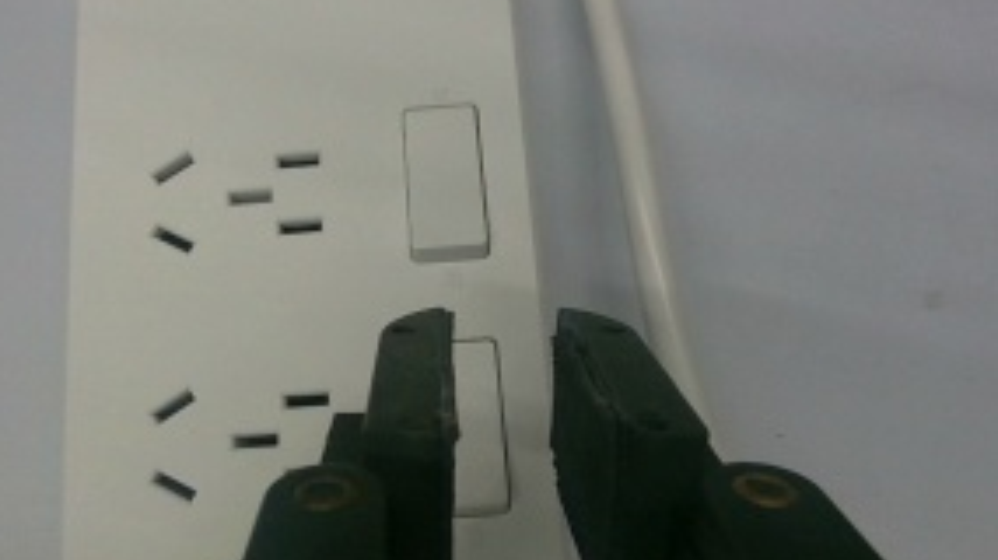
If you kept only the pixel columns with index below width / 2, would the power strip still be visible? Answer in JSON. Answer: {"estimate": "yes"}
Would the power strip be on the right or left hand side of a person looking over the camera's shoulder? Answer in JSON. Answer: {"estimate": "left"}
